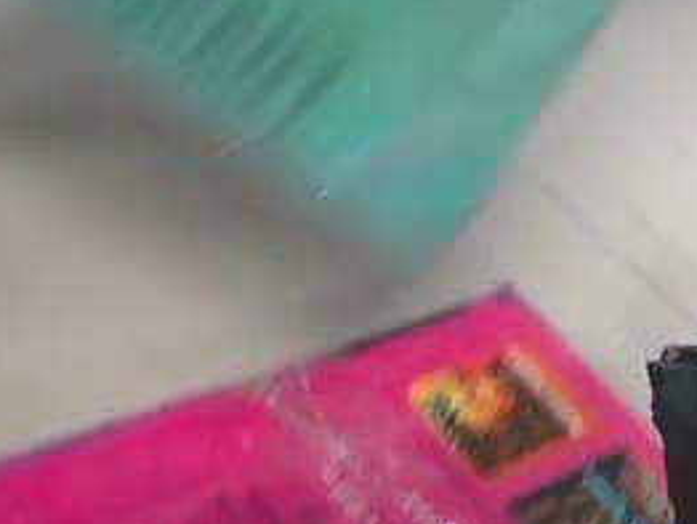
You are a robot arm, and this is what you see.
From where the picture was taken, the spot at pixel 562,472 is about 0.244 meters away.
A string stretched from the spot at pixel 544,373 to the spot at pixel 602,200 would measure 0.117 meters.
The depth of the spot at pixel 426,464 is 0.233 meters.
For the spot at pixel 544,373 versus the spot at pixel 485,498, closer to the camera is the spot at pixel 485,498.
